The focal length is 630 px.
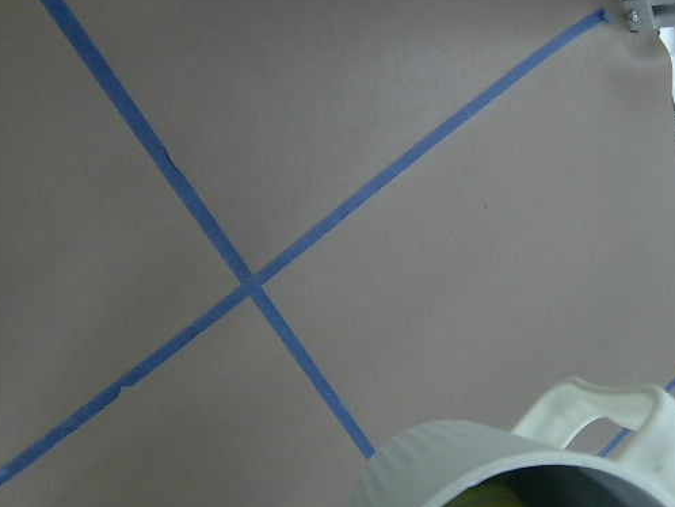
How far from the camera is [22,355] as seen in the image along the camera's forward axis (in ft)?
1.167

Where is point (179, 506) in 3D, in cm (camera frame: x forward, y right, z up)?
(42.5, -10.8, -17.3)

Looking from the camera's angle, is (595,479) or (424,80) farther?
(424,80)

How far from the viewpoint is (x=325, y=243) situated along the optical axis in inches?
17.12

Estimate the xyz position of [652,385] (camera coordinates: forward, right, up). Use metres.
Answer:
(0.655, 0.327, -0.137)

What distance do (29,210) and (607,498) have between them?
31.0 cm

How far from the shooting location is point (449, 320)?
50.4 centimetres

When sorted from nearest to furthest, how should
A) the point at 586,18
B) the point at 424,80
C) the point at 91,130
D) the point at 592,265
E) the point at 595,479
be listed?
the point at 595,479, the point at 91,130, the point at 424,80, the point at 586,18, the point at 592,265

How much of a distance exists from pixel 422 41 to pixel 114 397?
30.9 cm

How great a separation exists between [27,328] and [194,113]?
6.16 inches

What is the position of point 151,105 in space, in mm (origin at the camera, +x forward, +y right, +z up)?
(361, -106, 84)

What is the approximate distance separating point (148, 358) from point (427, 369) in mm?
223

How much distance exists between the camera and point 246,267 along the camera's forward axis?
1.346 feet

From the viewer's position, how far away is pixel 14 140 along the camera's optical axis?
332 millimetres

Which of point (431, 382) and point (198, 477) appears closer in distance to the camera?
point (198, 477)

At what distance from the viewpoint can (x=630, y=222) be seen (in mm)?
580

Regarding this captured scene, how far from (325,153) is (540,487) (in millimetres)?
256

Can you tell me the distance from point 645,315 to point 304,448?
373 millimetres

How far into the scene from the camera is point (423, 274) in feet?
1.578

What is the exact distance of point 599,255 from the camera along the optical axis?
0.570 meters

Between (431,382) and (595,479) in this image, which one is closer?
(595,479)

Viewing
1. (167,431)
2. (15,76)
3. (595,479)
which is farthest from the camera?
(167,431)

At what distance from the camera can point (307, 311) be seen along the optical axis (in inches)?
17.29
